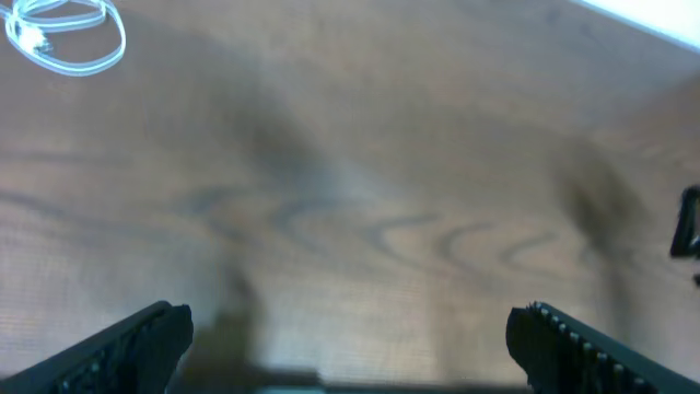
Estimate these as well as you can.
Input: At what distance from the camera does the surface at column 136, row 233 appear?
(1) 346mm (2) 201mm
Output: 1
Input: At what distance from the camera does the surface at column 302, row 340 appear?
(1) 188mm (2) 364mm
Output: 2
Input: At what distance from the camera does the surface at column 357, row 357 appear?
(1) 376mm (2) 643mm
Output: 1
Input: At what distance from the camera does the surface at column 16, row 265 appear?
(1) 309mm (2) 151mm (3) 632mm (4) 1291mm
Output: 1
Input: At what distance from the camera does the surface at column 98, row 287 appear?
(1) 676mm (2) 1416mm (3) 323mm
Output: 3
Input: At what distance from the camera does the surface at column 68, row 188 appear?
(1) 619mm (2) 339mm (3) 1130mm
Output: 2
